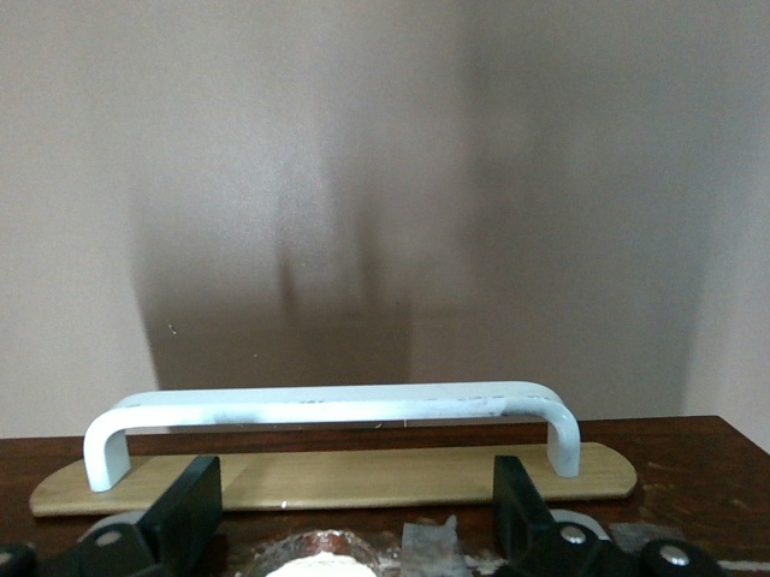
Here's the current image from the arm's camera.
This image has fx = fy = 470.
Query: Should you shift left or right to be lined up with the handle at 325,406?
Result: Left, as far as I can tell.
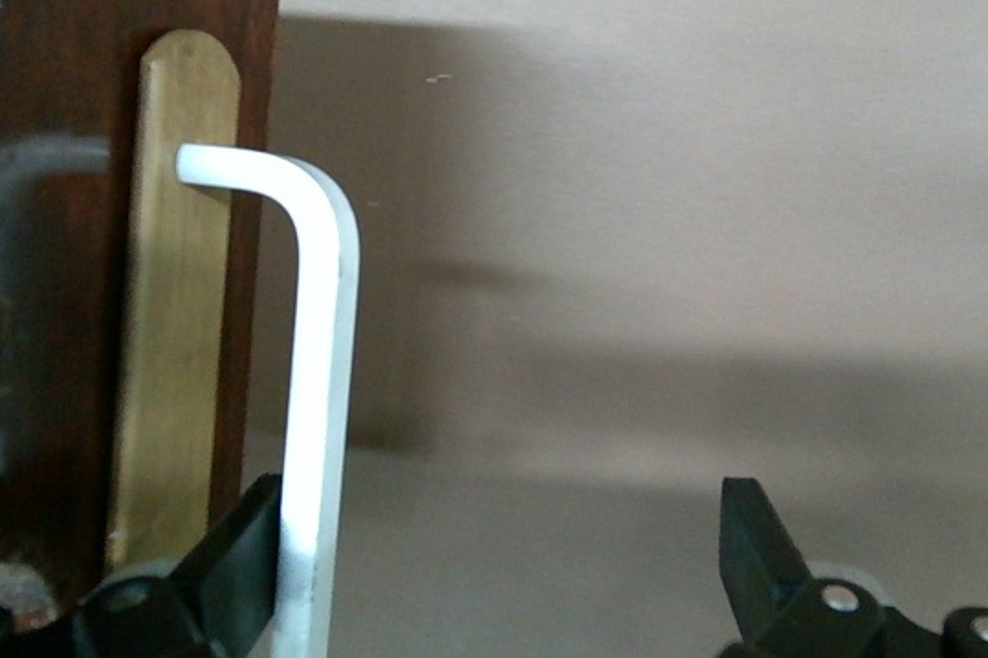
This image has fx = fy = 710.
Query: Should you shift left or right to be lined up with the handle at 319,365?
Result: Left, as far as I can tell.
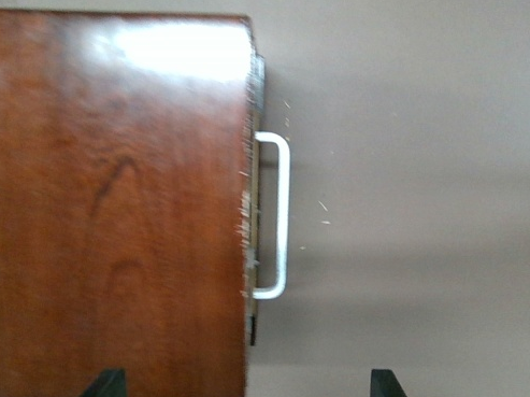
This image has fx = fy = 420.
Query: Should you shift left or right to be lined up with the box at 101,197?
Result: Left, as far as I can tell.
